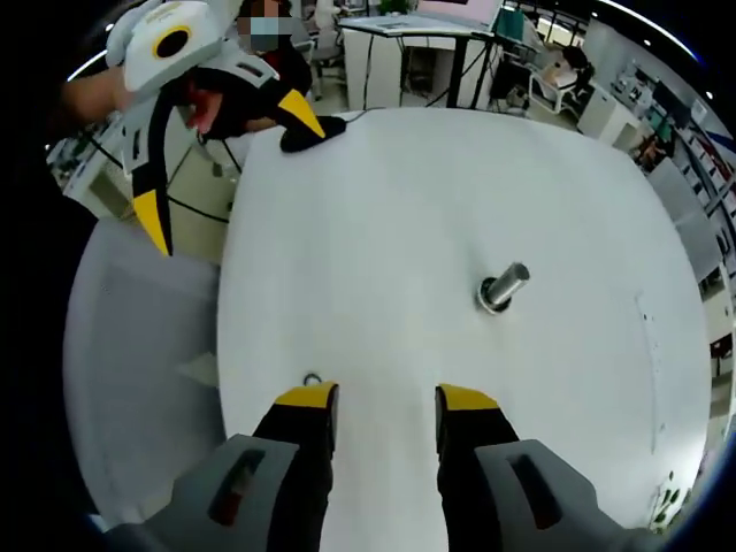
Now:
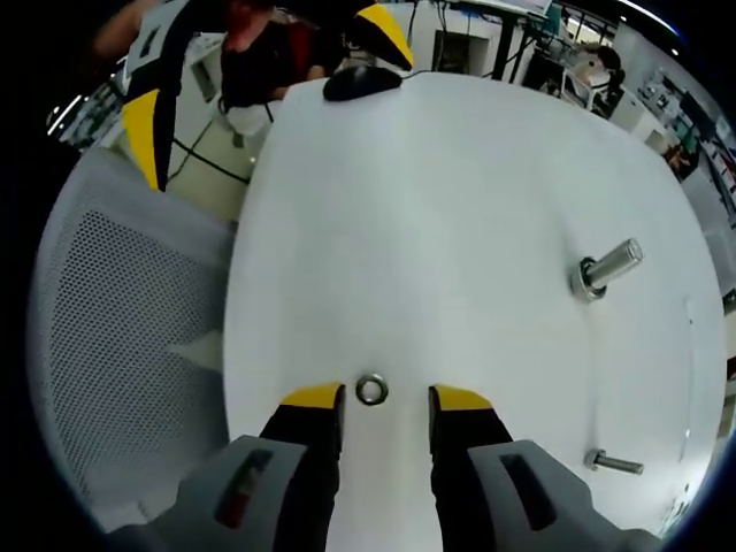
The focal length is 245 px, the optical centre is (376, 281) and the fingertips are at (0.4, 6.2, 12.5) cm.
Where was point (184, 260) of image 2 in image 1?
[180, 297]
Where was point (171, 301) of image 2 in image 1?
[172, 331]
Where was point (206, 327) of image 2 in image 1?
[201, 349]
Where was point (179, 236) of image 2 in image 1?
[176, 279]
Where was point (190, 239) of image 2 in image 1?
[184, 281]
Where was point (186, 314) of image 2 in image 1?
[184, 340]
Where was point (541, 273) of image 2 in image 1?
[445, 294]
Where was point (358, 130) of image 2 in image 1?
[311, 177]
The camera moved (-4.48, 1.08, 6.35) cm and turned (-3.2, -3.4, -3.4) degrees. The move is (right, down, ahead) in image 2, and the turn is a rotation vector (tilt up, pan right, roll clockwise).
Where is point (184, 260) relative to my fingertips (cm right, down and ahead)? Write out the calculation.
Same point in image 1: (180, 297)
Lens distortion: too large to triangulate
Depth ≈ 14.8 cm
Right of the camera ≈ -15.1 cm
Down from the camera ≈ -1.7 cm
From the fingertips = (right, down, depth) - fingertips = (-15.1, -1.7, 14.8) - (0.4, 6.2, 12.5) = (-15.5, -7.9, 2.3) cm
If I closed now, would that point be between the fingertips? no
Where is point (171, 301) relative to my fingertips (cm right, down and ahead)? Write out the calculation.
Same point in image 1: (172, 331)
Lens distortion: too large to triangulate
Depth ≈ 13.4 cm
Right of the camera ≈ -15.3 cm
Down from the camera ≈ 1.5 cm
From the fingertips = (right, down, depth) - fingertips = (-15.3, 1.5, 13.4) - (0.4, 6.2, 12.5) = (-15.7, -4.7, 0.9) cm
If I closed now, would that point be between the fingertips? no
